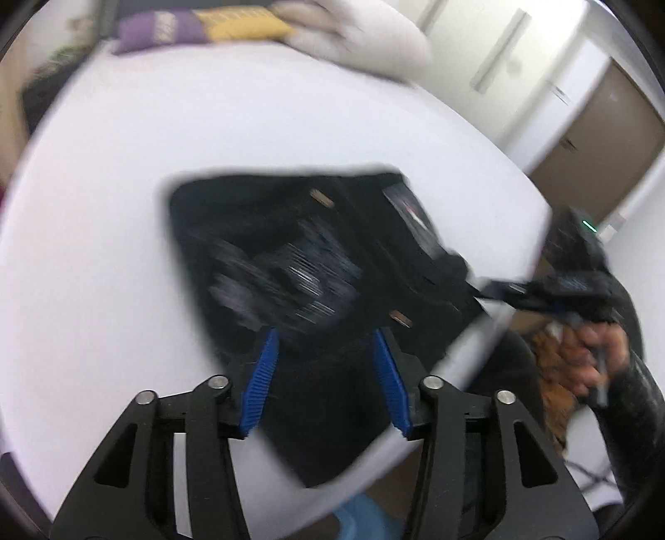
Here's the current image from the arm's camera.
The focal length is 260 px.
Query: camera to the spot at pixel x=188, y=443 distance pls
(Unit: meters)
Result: 0.05 m
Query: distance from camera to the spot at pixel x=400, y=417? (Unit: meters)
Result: 0.07 m
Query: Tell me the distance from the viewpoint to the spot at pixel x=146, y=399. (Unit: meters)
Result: 0.06 m
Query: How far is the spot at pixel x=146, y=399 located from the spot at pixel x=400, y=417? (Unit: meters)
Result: 0.08 m
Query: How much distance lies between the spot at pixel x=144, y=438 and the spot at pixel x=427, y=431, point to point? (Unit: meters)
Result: 0.08 m
